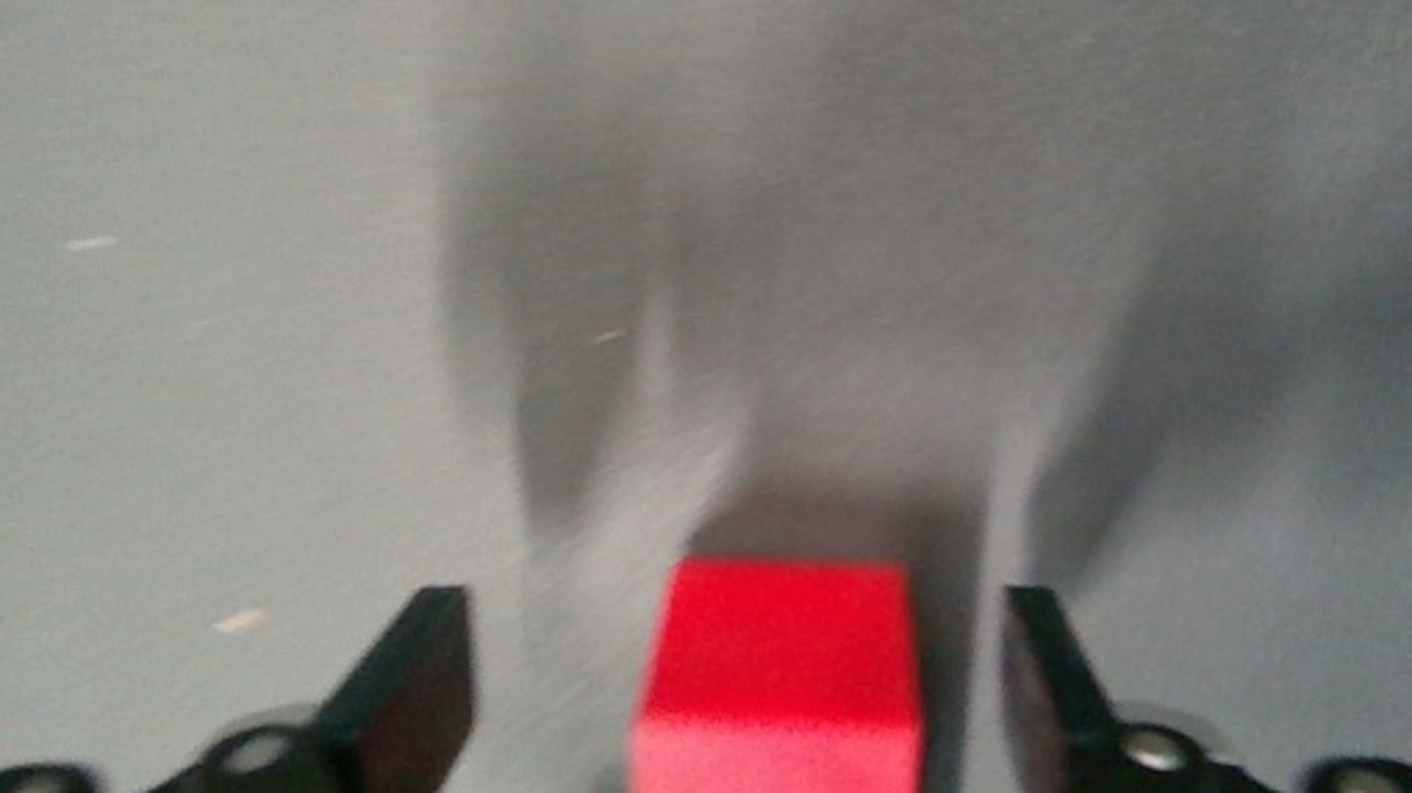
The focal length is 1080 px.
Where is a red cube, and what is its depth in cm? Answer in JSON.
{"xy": [780, 727], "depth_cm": 12.9}
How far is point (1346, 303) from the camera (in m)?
0.155
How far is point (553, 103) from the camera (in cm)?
15.7
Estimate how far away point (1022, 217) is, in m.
0.156
